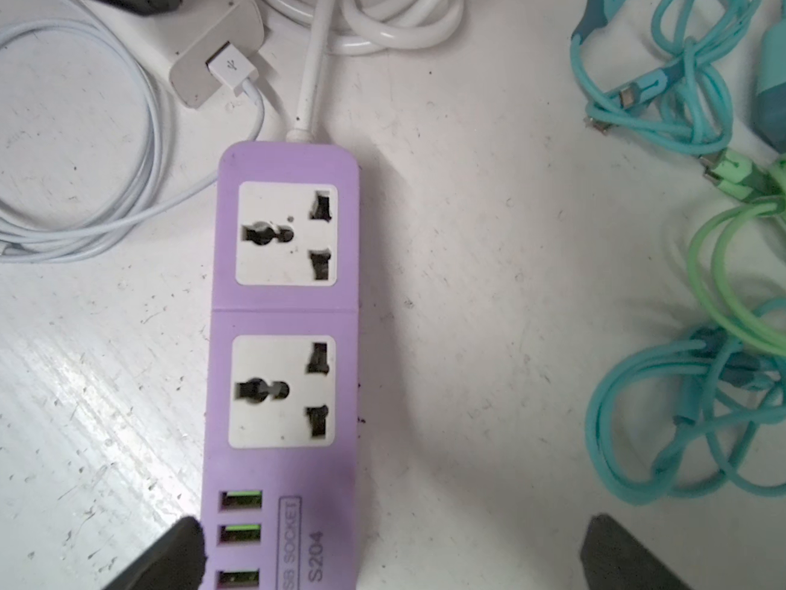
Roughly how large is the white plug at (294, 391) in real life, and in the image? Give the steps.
Physical span ≈ 3.4 cm
Endpoints: (232, 391), (335, 392)
Apparent span = sqrt((335 - 232)^2 + (392 - 391)^2) = 103 px
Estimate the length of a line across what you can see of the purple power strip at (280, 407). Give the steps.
Physical span ≈ 4.8 cm
Endpoints: (207, 404), (356, 411)
Apparent span = sqrt((356 - 207)^2 + (411 - 404)^2) = 149 px
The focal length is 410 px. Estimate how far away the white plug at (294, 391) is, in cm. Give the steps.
Distance from the camera = focal length * physical span / apparent span = 410 * 3.4 / 103 = 13.5 cm
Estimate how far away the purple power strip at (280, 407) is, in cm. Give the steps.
Distance from the camera = focal length * physical span / apparent span = 410 * 4.8 / 149 = 13.2 cm
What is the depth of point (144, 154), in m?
0.17
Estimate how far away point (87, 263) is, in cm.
16.0
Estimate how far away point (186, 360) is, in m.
0.16
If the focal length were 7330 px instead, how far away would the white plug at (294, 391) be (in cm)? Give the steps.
Distance from the camera = focal length * physical span / apparent span = 7330 * 3.4 / 103 = 242.0 cm
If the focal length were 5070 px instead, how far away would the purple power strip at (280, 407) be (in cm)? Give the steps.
Distance from the camera = focal length * physical span / apparent span = 5070 * 4.8 / 149 = 163.3 cm
